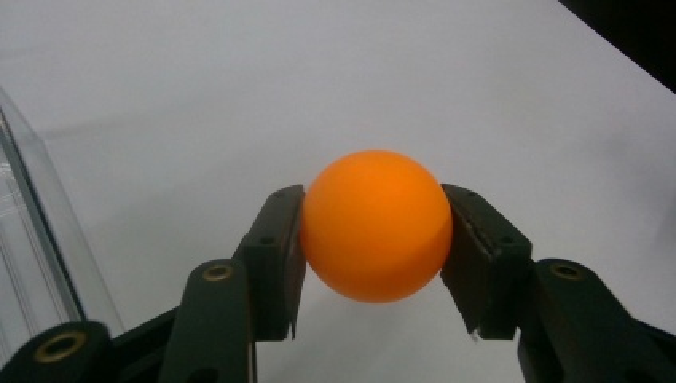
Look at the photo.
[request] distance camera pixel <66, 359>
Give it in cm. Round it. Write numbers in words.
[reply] five centimetres
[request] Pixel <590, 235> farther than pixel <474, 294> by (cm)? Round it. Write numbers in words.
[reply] nineteen centimetres
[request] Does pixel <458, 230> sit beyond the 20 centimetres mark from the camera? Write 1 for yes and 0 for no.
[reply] 0
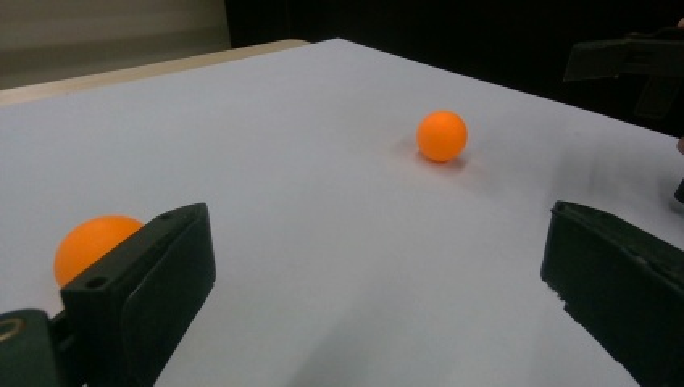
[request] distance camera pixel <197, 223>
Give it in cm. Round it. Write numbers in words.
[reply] eight centimetres
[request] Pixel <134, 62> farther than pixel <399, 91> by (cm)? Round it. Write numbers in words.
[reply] ninety-seven centimetres
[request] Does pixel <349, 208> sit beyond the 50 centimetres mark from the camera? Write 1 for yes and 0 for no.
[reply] 0
